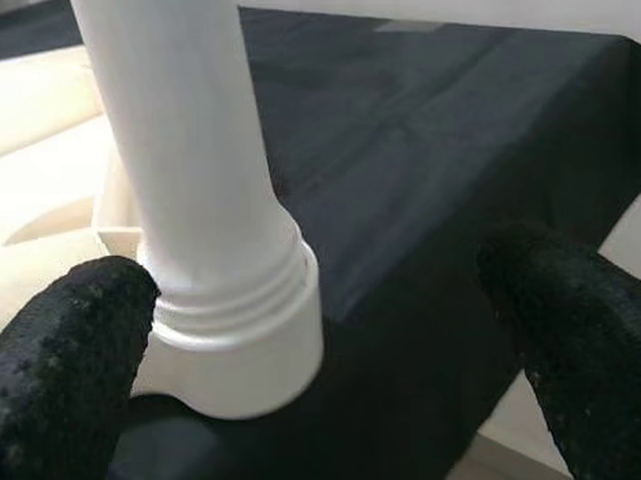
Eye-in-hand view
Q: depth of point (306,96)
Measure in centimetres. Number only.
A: 41.5
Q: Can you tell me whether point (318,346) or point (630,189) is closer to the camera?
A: point (318,346)
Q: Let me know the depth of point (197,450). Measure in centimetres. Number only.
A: 19.1
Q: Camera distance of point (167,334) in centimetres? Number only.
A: 18.4
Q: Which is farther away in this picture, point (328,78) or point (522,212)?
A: point (328,78)
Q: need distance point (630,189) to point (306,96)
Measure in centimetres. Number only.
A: 26.3
